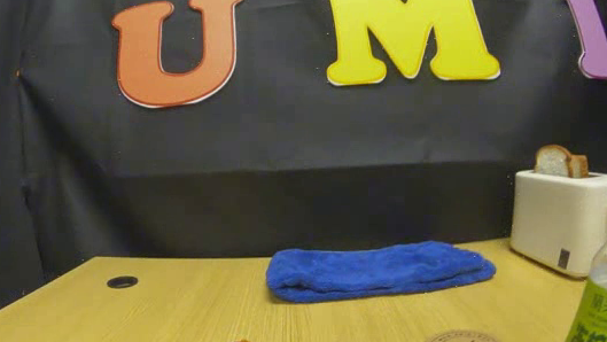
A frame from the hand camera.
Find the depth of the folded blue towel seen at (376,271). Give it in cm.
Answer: 50.6cm
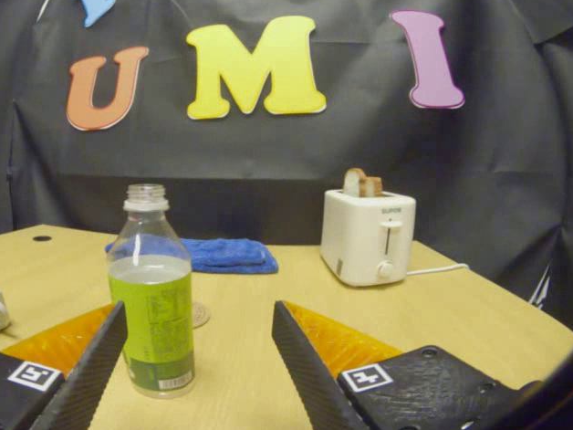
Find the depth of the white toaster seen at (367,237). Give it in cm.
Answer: 45.1cm
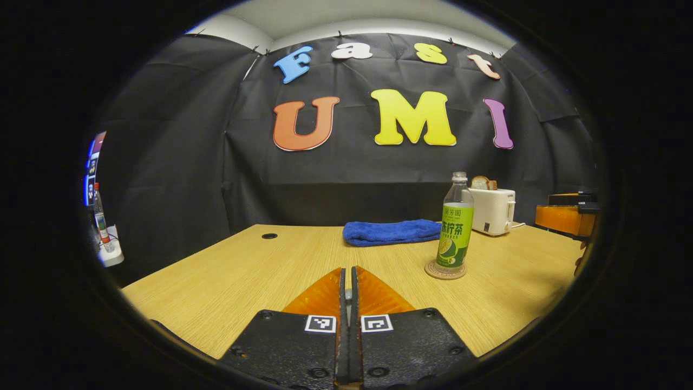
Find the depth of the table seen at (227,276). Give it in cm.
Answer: 23.9cm
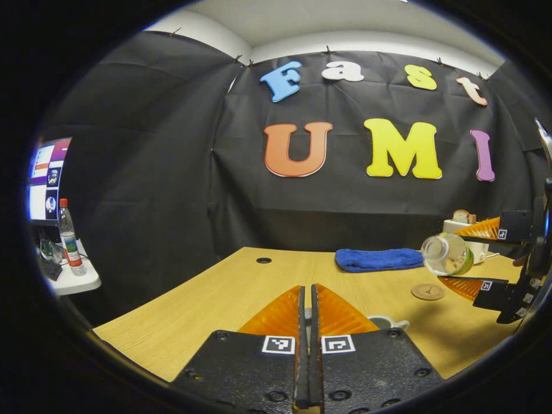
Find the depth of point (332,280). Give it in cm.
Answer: 43.3cm
